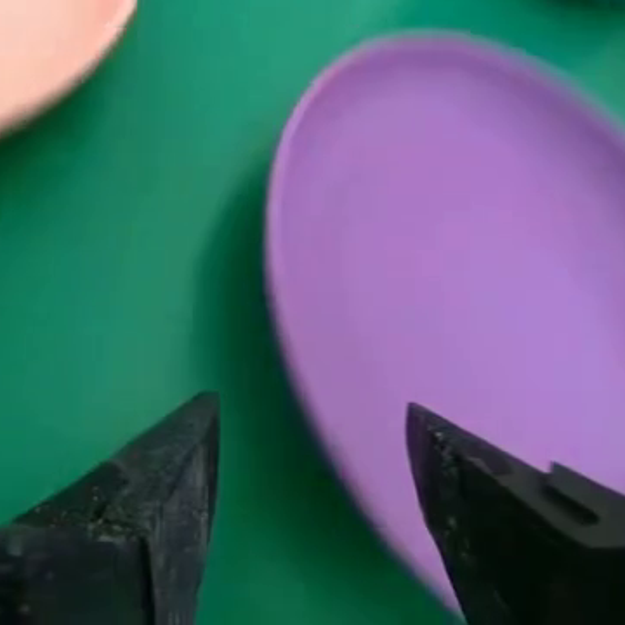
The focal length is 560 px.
<question>Checking: how far is the magenta plate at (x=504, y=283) from my camera right now, in cm?</question>
<answer>Roughly 19.0 centimeters</answer>
<question>My fingers vs the magenta plate: how far apart, left to right, in cm?</question>
<answer>Right: 7.5 centimeters</answer>
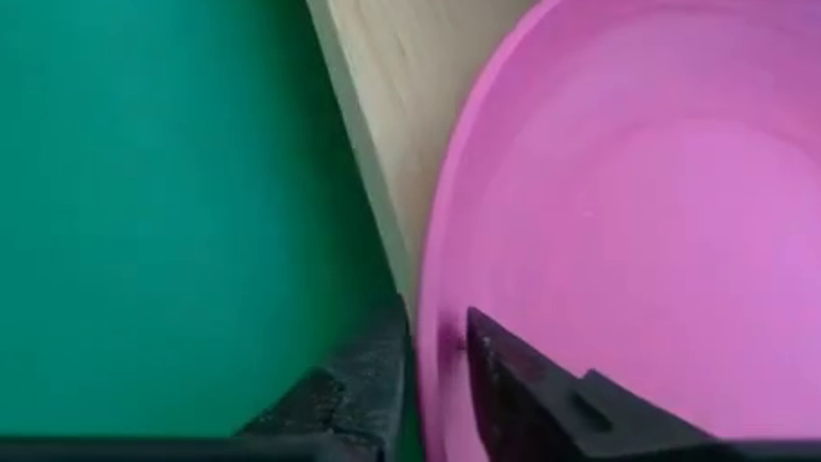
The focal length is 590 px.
<question>Checking: how far is the magenta plate at (x=686, y=224) from my camera right now, in cm?</question>
<answer>Roughly 14.5 centimeters</answer>
<question>My fingers vs the magenta plate at (x=686, y=224): how far apart, left to right, in cm?</question>
<answer>Right: 6.8 centimeters</answer>
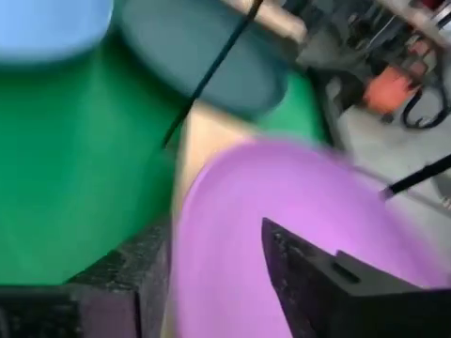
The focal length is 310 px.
<question>Checking: how far is the magenta plate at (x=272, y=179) from my camera right now, in cm?</question>
<answer>Roughly 19.6 centimeters</answer>
<question>My fingers vs the magenta plate: how far apart, left to right, in cm?</question>
<answer>Right: 4.7 centimeters</answer>
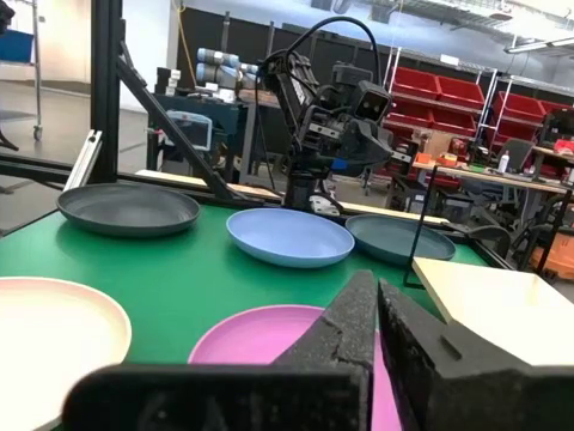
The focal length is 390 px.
<question>Checking: how far is the magenta plate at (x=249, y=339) from my camera right now, in cm?</question>
<answer>Roughly 35.9 centimeters</answer>
<question>My fingers vs the magenta plate: how far apart, left to right, in cm?</question>
<answer>Left: 8.8 centimeters</answer>
